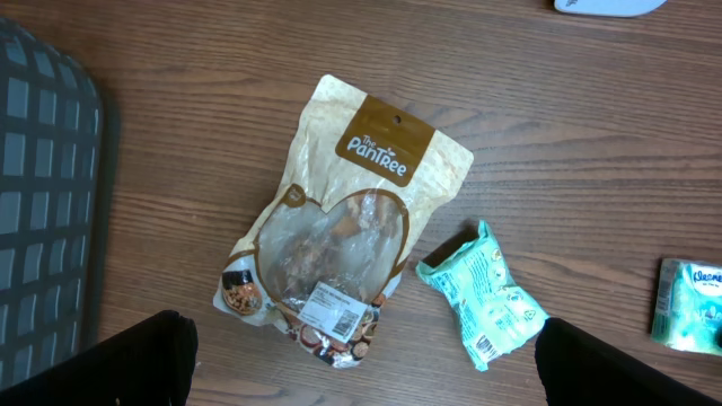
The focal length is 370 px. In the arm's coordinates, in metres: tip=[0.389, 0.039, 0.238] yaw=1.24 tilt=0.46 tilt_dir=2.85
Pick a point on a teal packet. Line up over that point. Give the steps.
Teal packet: at (502, 316)
Going straight down, the gripper lands at: (364, 243)
Gap right in the picture ≈ 0.118 m
Gap up in the picture ≈ -0.060 m
Picture right, in the arm's axes = (cos(yaw), sin(yaw)) = (cos(1.24), sin(1.24)) = (0.325, 0.946)
Picture up, in the arm's axes = (-sin(yaw), cos(yaw)) = (-0.946, 0.325)
Move = gap right × picture right + gap up × picture up = 0.118 × (0.325, 0.946) + (-0.060) × (-0.946, 0.325) = (0.095, 0.092) m
New position = tip + move = (0.389, 0.039) + (0.095, 0.092) = (0.484, 0.131) m
Length of the move = √(0.095² + 0.092²) = 0.132 m
Lined up to begin with (within 0.02 m)? 0.132 ≥ 0.02, so no
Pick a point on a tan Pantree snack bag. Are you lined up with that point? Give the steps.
Tan Pantree snack bag: at (377, 168)
Going straight down, the gripper lands at: (364, 243)
Gap right in the picture ≈ 0.009 m
Gap up in the picture ≈ 0.063 m
Picture right, in the arm's axes = (cos(yaw), sin(yaw)) = (cos(1.24), sin(1.24)) = (0.325, 0.946)
Picture up, in the arm's axes = (-sin(yaw), cos(yaw)) = (-0.946, 0.325)
Move = gap right × picture right + gap up × picture up = 0.009 × (0.325, 0.946) + 0.063 × (-0.946, 0.325) = (-0.057, 0.029) m
New position = tip + move = (0.389, 0.039) + (-0.057, 0.029) = (0.332, 0.068) m
Length of the move = √((-0.057)² + 0.029²) = 0.064 m
Lined up (within 0.02 m)? 0.064 ≥ 0.02, so no
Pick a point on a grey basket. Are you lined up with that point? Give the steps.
Grey basket: at (51, 106)
Going straight down, the gripper lands at: (364, 243)
Gap right in the picture ≈ -0.217 m
Gap up in the picture ≈ 0.098 m
Picture right, in the arm's axes = (cos(yaw), sin(yaw)) = (cos(1.24), sin(1.24)) = (0.325, 0.946)
Picture up, in the arm's axes = (-sin(yaw), cos(yaw)) = (-0.946, 0.325)
Move = gap right × picture right + gap up × picture up = -0.217 × (0.325, 0.946) + 0.098 × (-0.946, 0.325) = (-0.163, -0.173) m
New position = tip + move = (0.389, 0.039) + (-0.163, -0.173) = (0.226, -0.134) m
Length of the move = √((-0.163)² + (-0.173)²) = 0.238 m
Lined up (within 0.02 m)? 0.238 ≥ 0.02, so no
